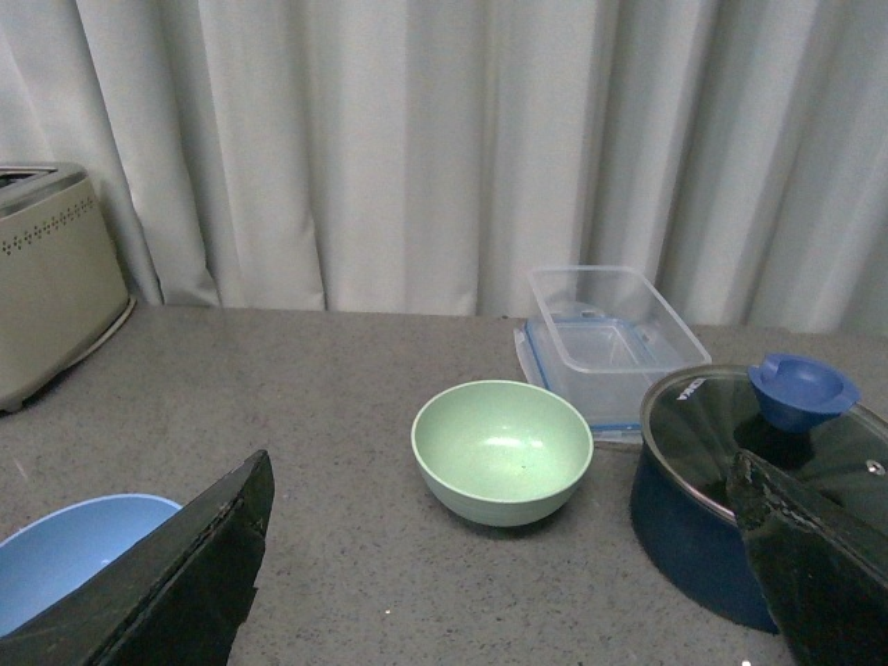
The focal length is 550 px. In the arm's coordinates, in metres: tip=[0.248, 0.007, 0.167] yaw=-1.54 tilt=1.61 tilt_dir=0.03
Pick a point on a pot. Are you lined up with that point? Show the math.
Pot: at (676, 507)
Spot straight below the gripper: below the image
Error right in the image ≈ 0.133 m
Error up in the image ≈ 0.175 m
Image right, in the arm's axes = (cos(yaw), sin(yaw)) = (cos(-1.54), sin(-1.54)) = (0.031, -1.000)
Image up, in the arm's axes = (-sin(yaw), cos(yaw)) = (1.000, 0.031)
Move = error right × image right + error up × image up = 0.133 × (0.031, -1.000) + 0.175 × (1.000, 0.031) = (0.179, -0.128) m
Target = tip + move = (0.248, 0.007) + (0.179, -0.128) = (0.427, -0.121) m
Length of the move = √(0.179² + (-0.128)²) = 0.220 m
Lined up (within 0.02 m)? 0.220 ≥ 0.02, so no
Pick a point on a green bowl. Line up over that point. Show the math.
Green bowl: at (501, 447)
Spot straight below the gripper: below the image
Error right in the image ≈ 0.037 m
Error up in the image ≈ 0.299 m
Image right, in the arm's axes = (cos(yaw), sin(yaw)) = (cos(-1.54), sin(-1.54)) = (0.031, -1.000)
Image up, in the arm's axes = (-sin(yaw), cos(yaw)) = (1.000, 0.031)
Move = error right × image right + error up × image up = 0.037 × (0.031, -1.000) + 0.299 × (1.000, 0.031) = (0.300, -0.028) m
Target = tip + move = (0.248, 0.007) + (0.300, -0.028) = (0.548, -0.021) m
Length of the move = √(0.300² + (-0.028)²) = 0.301 m
Lined up to begin with (within 0.02 m)? 0.301 ≥ 0.02, so no
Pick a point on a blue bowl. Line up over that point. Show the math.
Blue bowl: at (65, 547)
Spot straight below the gripper: below the image
Error right in the image ≈ -0.262 m
Error up in the image ≈ 0.178 m
Image right, in the arm's axes = (cos(yaw), sin(yaw)) = (cos(-1.54), sin(-1.54)) = (0.031, -1.000)
Image up, in the arm's axes = (-sin(yaw), cos(yaw)) = (1.000, 0.031)
Move = error right × image right + error up × image up = -0.262 × (0.031, -1.000) + 0.178 × (1.000, 0.031) = (0.170, 0.268) m
Target = tip + move = (0.248, 0.007) + (0.170, 0.268) = (0.418, 0.275) m
Length of the move = √(0.170² + 0.268²) = 0.317 m
Lined up to begin with (within 0.02 m)? 0.317 ≥ 0.02, so no
